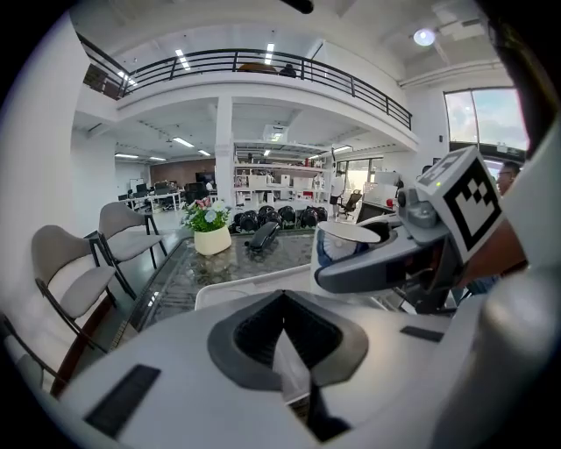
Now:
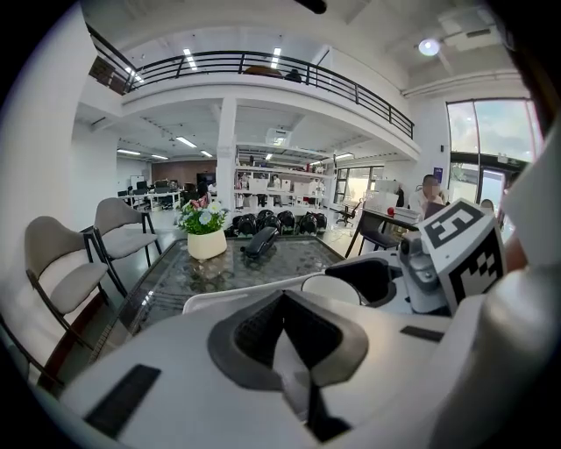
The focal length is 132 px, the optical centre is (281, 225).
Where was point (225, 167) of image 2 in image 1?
[224, 166]
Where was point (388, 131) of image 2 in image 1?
[386, 122]
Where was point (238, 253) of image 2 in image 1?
[243, 247]
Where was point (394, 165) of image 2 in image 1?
[394, 156]
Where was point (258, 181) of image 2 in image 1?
[257, 178]
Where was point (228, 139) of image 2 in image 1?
[225, 138]
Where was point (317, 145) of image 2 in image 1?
[315, 139]
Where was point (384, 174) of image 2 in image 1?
[383, 165]
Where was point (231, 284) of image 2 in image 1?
[238, 276]
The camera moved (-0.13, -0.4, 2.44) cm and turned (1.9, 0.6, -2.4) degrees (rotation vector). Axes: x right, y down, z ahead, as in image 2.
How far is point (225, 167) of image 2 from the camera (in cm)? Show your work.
Match in image 1: (224, 166)
Lens distortion: too large to triangulate
Depth ≈ 197.6 cm
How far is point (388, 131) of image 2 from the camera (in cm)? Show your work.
Match in image 1: (386, 122)
Lens distortion: too large to triangulate
Depth ≈ 232.0 cm
